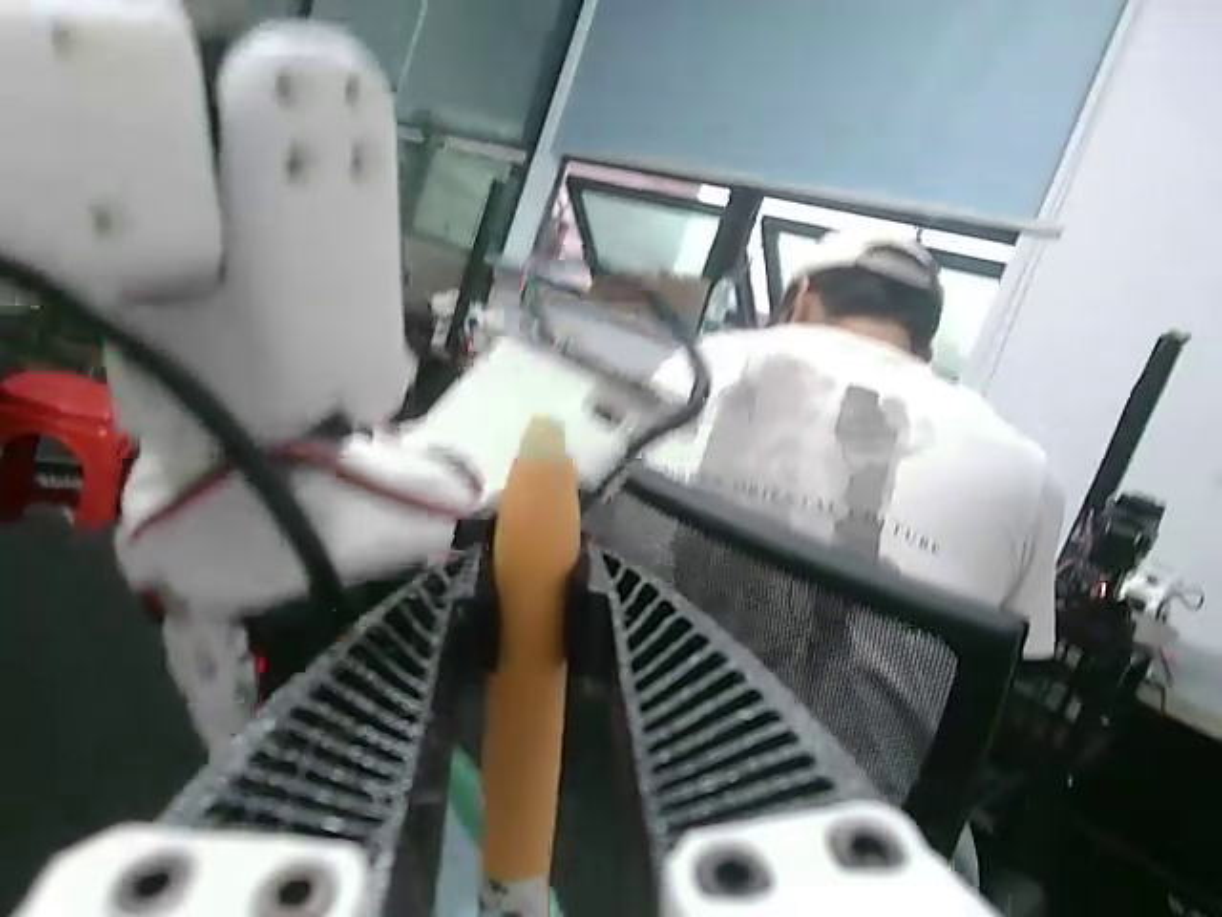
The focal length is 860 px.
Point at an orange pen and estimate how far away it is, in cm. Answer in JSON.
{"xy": [526, 767], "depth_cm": 13.5}
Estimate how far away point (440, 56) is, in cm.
254.7
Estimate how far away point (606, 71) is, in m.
2.392
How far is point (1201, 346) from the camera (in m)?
1.504
